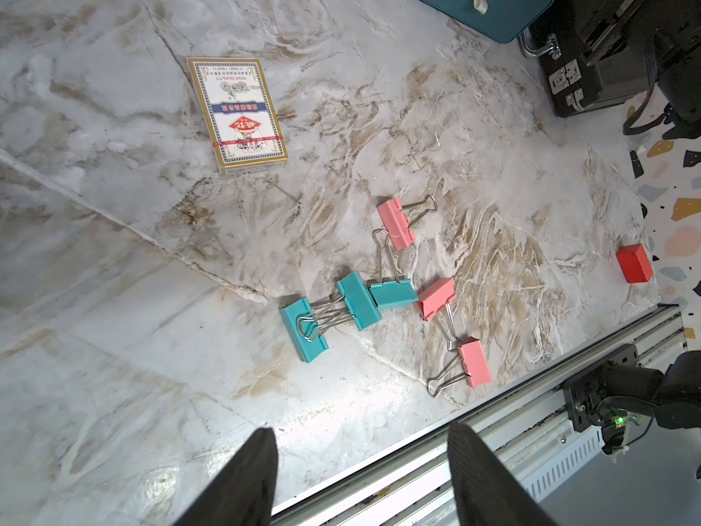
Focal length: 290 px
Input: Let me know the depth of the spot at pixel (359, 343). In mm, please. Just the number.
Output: 297
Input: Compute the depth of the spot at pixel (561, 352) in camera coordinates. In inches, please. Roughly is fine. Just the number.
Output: 16
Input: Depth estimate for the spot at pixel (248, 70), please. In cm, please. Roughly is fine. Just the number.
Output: 27
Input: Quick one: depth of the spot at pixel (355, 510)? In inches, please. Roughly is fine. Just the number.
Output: 11
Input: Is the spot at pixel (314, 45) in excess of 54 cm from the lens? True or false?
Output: false
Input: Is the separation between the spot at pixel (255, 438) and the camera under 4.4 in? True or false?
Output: true
